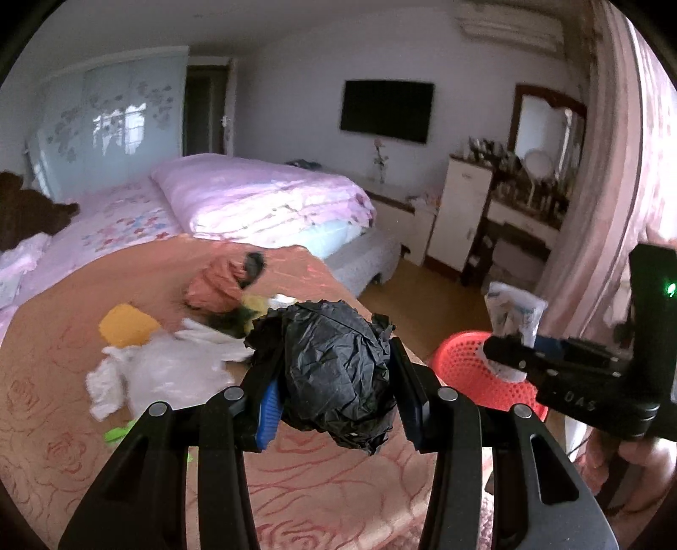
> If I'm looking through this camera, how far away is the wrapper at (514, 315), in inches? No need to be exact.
around 6 inches
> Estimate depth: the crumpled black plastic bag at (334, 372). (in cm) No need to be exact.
around 9 centimeters
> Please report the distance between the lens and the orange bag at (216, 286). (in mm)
around 269 millimeters
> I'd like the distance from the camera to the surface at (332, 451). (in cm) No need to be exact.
around 18 centimeters
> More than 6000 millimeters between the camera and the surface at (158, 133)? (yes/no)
no
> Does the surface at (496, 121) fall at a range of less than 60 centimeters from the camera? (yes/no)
no
